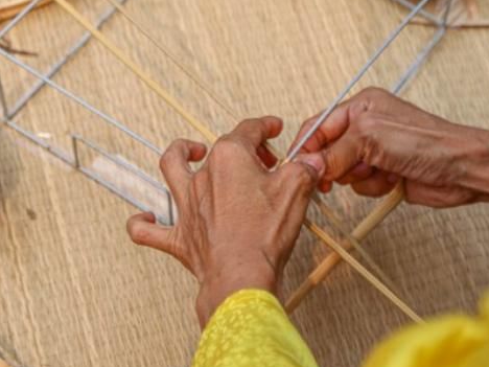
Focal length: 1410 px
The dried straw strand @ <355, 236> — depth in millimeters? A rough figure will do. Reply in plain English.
Relative to the camera, the dried straw strand @ <355, 236> sits at a depth of 1103 mm.
